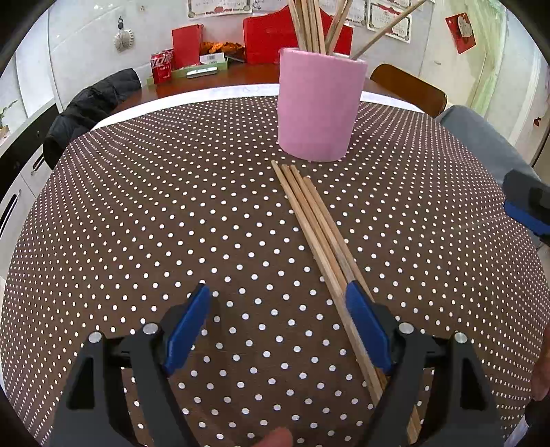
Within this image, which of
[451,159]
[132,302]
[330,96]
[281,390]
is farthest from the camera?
[451,159]

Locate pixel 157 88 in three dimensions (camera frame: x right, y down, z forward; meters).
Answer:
(-0.342, -0.409, 0.436)

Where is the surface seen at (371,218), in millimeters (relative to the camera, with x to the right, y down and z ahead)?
(78, -9, 162)

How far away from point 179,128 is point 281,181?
0.182 meters

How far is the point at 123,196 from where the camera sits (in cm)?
16.9

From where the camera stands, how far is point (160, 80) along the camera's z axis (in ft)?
1.512

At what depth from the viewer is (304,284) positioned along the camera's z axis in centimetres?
12.9

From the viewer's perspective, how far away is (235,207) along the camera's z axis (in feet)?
0.537

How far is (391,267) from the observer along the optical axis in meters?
0.136

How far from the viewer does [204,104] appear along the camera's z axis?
0.987ft

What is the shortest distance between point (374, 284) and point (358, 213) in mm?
62

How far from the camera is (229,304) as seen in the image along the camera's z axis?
119mm

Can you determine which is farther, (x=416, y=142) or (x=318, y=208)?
(x=416, y=142)

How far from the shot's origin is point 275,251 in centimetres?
14.3

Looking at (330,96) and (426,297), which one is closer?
(426,297)

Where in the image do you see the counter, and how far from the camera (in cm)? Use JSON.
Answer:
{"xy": [171, 206], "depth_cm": 16.2}

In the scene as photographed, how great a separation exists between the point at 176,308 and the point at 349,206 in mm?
147

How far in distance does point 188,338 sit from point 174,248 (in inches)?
3.10

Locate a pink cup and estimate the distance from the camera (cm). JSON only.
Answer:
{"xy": [319, 106], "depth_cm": 15.8}
